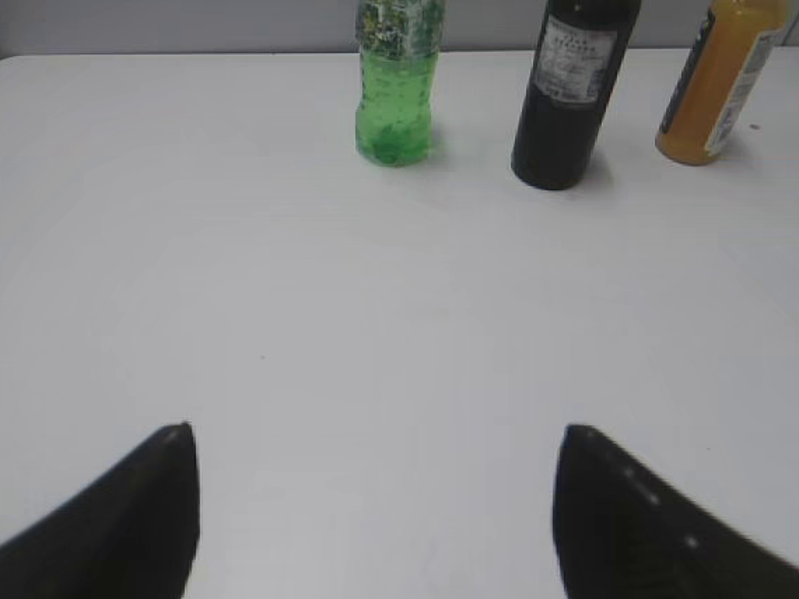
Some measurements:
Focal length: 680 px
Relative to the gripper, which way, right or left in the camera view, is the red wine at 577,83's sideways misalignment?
right
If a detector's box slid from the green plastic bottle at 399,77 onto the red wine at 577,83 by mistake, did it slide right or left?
right
